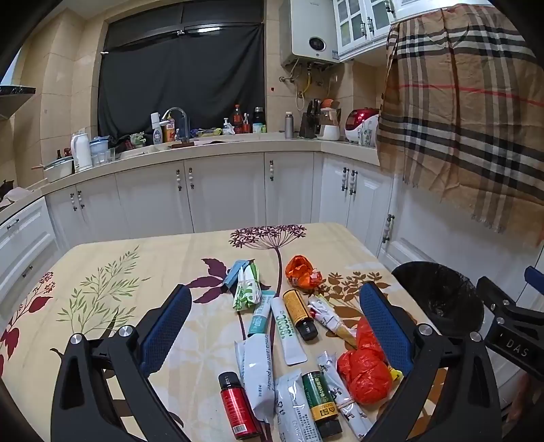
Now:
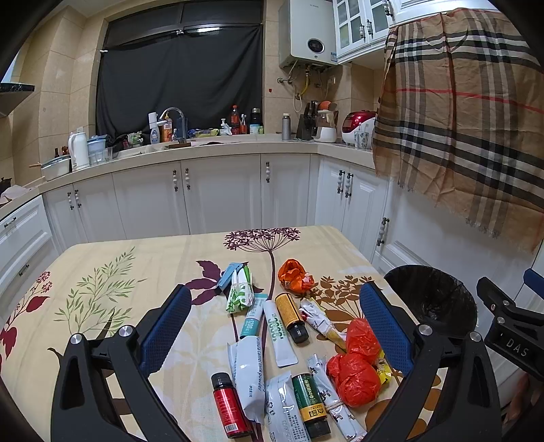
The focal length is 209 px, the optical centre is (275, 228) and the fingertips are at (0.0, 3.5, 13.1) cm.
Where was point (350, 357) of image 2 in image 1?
[361, 354]
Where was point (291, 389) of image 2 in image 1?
[302, 387]
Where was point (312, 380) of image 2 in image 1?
[323, 378]
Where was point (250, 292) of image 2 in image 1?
[257, 289]
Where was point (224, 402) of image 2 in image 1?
[232, 402]
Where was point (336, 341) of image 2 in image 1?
[345, 337]
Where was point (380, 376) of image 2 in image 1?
[391, 372]
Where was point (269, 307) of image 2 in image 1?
[277, 304]
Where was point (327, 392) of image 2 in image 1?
[338, 390]
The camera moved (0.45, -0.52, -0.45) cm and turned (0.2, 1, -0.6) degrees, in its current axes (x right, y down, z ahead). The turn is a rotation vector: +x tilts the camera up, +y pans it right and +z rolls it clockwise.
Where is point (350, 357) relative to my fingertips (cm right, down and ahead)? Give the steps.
In image 1: (361, 354)
Lens distortion: too large to triangulate
Depth ~ 16.4 cm
Right of the camera ~ 7.2 cm
Down from the camera ~ 12.5 cm
From the fingertips = (right, down, depth) - fingertips = (7.2, 12.5, 16.4) - (0.0, 3.5, 13.1) = (7.2, 9.0, 3.3) cm
Is that point where the fingertips would close? no
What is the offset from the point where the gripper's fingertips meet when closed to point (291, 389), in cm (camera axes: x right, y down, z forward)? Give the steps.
In image 1: (302, 387)
Lens distortion: too large to triangulate
Depth ~ 15.2 cm
Right of the camera ~ 1.6 cm
Down from the camera ~ 15.0 cm
From the fingertips = (right, down, depth) - fingertips = (1.6, 15.0, 15.2) - (0.0, 3.5, 13.1) = (1.6, 11.5, 2.1) cm
Is that point where the fingertips would close? no
